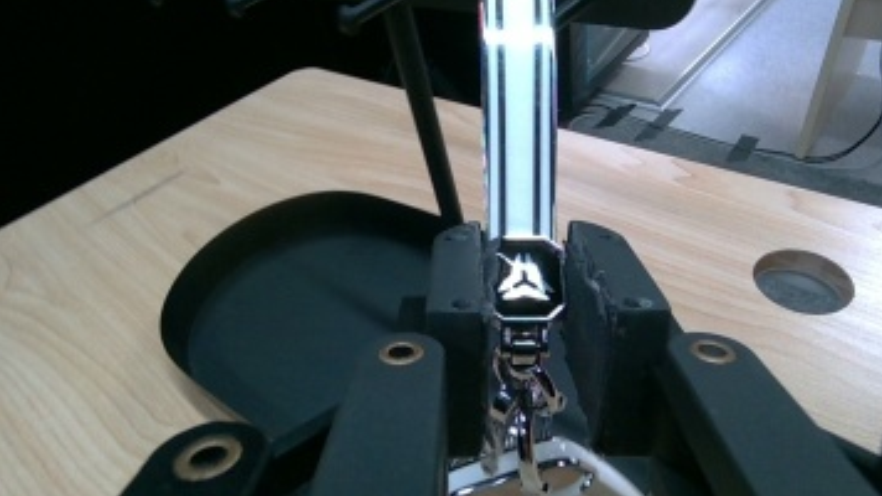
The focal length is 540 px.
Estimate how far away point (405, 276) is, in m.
0.337
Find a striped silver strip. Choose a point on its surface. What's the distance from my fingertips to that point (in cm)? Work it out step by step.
Where the fingertips would meet: pixel (524, 271), depth ≈ 11.2 cm
Striped silver strip: pixel (516, 35), depth ≈ 9.7 cm
Ahead = object depth − fingertip depth = 9.7 − 11.2 = -1.5 cm
Right of the fingertips ≈ -0.3 cm
Down from the fingertips ≈ -4.3 cm
Total distance = √(ahead² + right² + down²) = √((-1.5)² + (-0.3)² + (-4.3)²) = 4.6 cm
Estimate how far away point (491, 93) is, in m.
0.098
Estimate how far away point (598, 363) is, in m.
0.080
